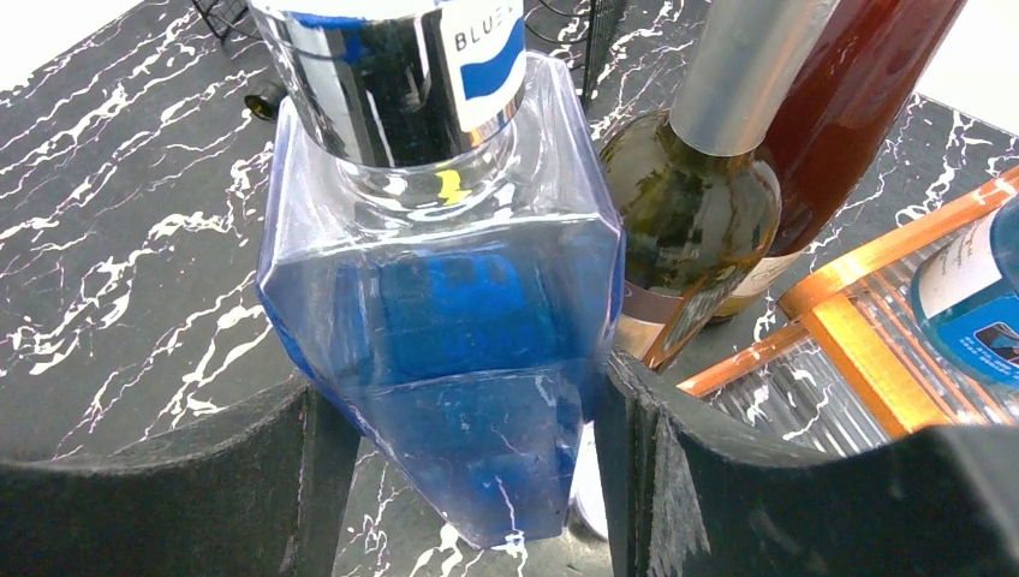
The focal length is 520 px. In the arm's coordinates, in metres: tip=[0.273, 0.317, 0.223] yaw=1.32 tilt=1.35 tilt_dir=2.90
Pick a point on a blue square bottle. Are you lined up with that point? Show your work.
Blue square bottle: at (440, 267)
Where the gripper would land, going straight down: (483, 355)
Offset right in the picture ≈ -0.001 m
Offset up in the picture ≈ -0.013 m (measured in the arm's xy plane; from this camera angle, the point appears above the landing spot)
Picture right, in the arm's axes = (cos(yaw), sin(yaw)) = (cos(1.32), sin(1.32)) = (0.248, 0.969)
Picture up, in the arm's axes = (-sin(yaw), cos(yaw)) = (-0.969, 0.248)
Move = offset right · picture right + offset up · picture up = -0.001 · (0.248, 0.969) + (-0.013) · (-0.969, 0.248) = (0.012, -0.004) m
New position = tip + move = (0.273, 0.317) + (0.012, -0.004) = (0.285, 0.313) m
Length of the move = √(0.012² + (-0.004)²) = 0.013 m
Lined up (within 0.02 m)? 0.013 < 0.02, so yes
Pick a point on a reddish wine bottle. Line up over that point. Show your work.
Reddish wine bottle: at (882, 35)
Where the gripper would land, going straight down: (483, 355)
Offset right in the picture ≈ 0.138 m
Offset up in the picture ≈ 0.106 m
Picture right, in the arm's axes = (cos(yaw), sin(yaw)) = (cos(1.32), sin(1.32)) = (0.248, 0.969)
Picture up, in the arm's axes = (-sin(yaw), cos(yaw)) = (-0.969, 0.248)
Move = offset right · picture right + offset up · picture up = 0.138 · (0.248, 0.969) + 0.106 · (-0.969, 0.248) = (-0.068, 0.160) m
New position = tip + move = (0.273, 0.317) + (-0.068, 0.160) = (0.205, 0.477) m
Length of the move = √((-0.068)² + 0.160²) = 0.174 m
Lined up to begin with (within 0.02 m)? 0.174 ≥ 0.02, so no
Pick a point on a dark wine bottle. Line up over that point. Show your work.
Dark wine bottle: at (691, 174)
Where the gripper would land, going straight down: (483, 355)
Offset right in the picture ≈ 0.067 m
Offset up in the picture ≈ 0.056 m
Picture right, in the arm's axes = (cos(yaw), sin(yaw)) = (cos(1.32), sin(1.32)) = (0.248, 0.969)
Picture up, in the arm's axes = (-sin(yaw), cos(yaw)) = (-0.969, 0.248)
Move = offset right · picture right + offset up · picture up = 0.067 · (0.248, 0.969) + 0.056 · (-0.969, 0.248) = (-0.038, 0.079) m
New position = tip + move = (0.273, 0.317) + (-0.038, 0.079) = (0.235, 0.396) m
Length of the move = √((-0.038)² + 0.079²) = 0.088 m
Lined up to begin with (within 0.02 m)? 0.088 ≥ 0.02, so no
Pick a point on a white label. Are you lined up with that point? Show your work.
White label: at (960, 273)
Where the gripper would land, going straight down: (483, 355)
Offset right in the picture ≈ 0.169 m
Offset up in the picture ≈ 0.036 m
Picture right, in the arm's axes = (cos(yaw), sin(yaw)) = (cos(1.32), sin(1.32)) = (0.248, 0.969)
Picture up, in the arm's axes = (-sin(yaw), cos(yaw)) = (-0.969, 0.248)
Move = offset right · picture right + offset up · picture up = 0.169 · (0.248, 0.969) + 0.036 · (-0.969, 0.248) = (0.007, 0.173) m
New position = tip + move = (0.273, 0.317) + (0.007, 0.173) = (0.280, 0.490) m
Length of the move = √(0.007² + 0.173²) = 0.173 m
Lined up (within 0.02 m)? 0.173 ≥ 0.02, so no
